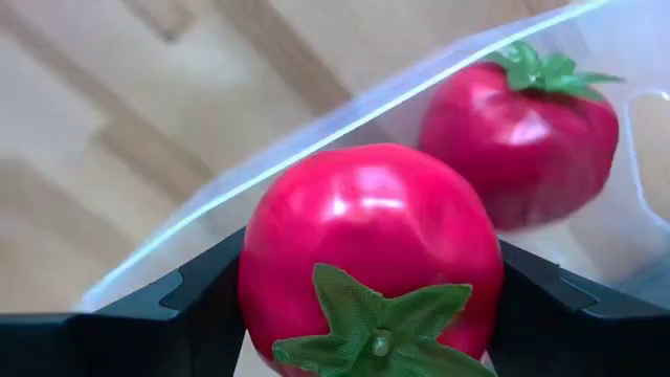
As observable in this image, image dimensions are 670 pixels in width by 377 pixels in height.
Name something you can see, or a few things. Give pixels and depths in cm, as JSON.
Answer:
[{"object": "red tomato", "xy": [373, 261], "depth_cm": 6.9}]

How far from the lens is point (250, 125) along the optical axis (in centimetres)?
16.1

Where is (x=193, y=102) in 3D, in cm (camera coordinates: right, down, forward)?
(-6.3, -4.0, 15.4)

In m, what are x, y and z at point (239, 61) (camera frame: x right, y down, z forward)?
(-0.041, -0.056, 0.150)

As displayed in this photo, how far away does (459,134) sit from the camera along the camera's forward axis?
0.116 m

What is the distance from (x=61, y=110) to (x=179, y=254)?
86 mm

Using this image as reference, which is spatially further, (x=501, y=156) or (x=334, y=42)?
(x=334, y=42)

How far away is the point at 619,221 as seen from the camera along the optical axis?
202 mm

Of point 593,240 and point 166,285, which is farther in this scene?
point 593,240

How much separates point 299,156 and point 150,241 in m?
0.090

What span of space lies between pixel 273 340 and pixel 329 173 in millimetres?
38

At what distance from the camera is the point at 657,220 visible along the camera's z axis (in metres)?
0.205

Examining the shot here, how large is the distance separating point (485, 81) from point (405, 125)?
55mm

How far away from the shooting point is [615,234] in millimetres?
205

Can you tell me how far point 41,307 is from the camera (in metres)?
0.184

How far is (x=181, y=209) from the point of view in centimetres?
17.2

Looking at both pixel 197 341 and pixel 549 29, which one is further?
pixel 549 29

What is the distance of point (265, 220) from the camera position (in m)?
0.077
